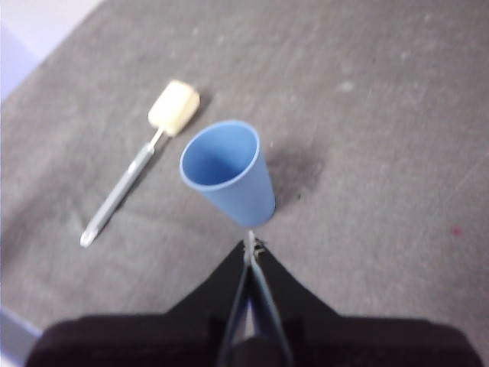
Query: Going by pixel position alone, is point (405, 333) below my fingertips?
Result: Yes
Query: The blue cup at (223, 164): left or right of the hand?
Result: Left
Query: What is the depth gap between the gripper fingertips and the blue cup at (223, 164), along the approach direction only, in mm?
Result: About 255 millimetres
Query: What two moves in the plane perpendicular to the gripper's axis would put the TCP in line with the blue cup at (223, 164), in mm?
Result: Left by 30 millimetres, then down by 50 millimetres
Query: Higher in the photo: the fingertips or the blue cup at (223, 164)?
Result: The blue cup at (223, 164)
